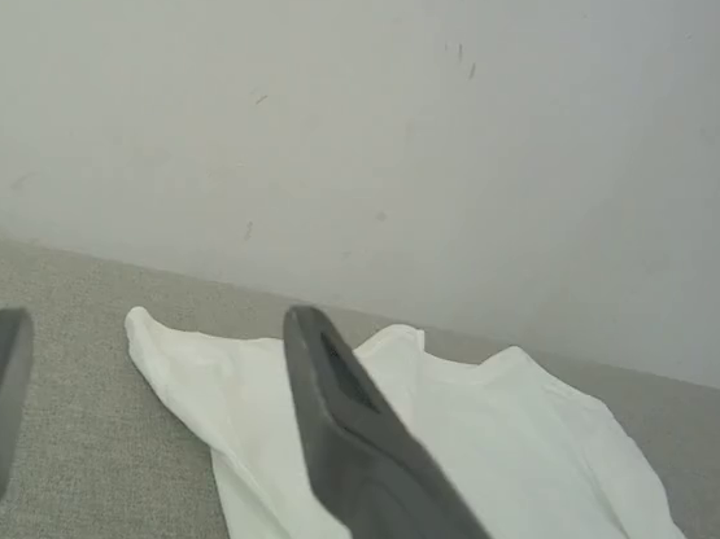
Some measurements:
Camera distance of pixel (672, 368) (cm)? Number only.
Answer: 88
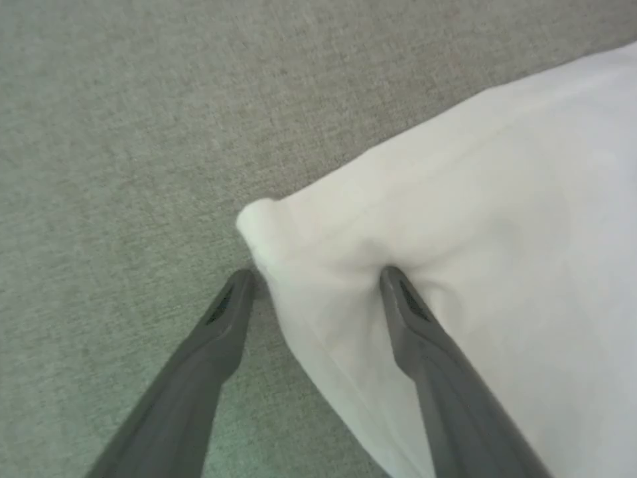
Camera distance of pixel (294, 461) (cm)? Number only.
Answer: 10
